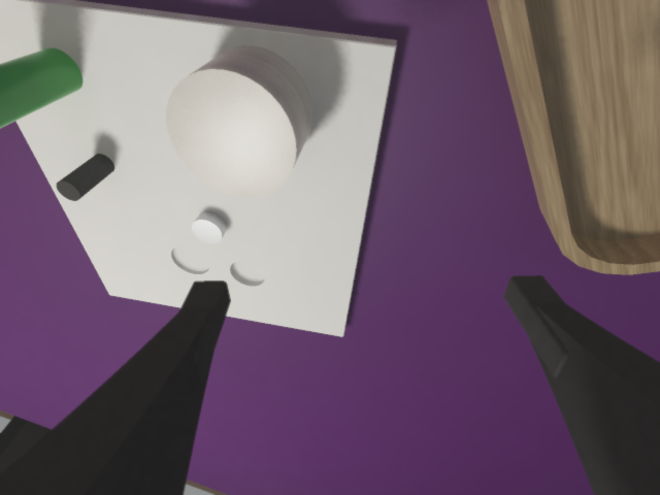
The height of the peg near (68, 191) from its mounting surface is 29mm.
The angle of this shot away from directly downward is 43 degrees.
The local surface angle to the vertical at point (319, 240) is 90 degrees.
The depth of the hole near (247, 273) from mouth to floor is 4mm.
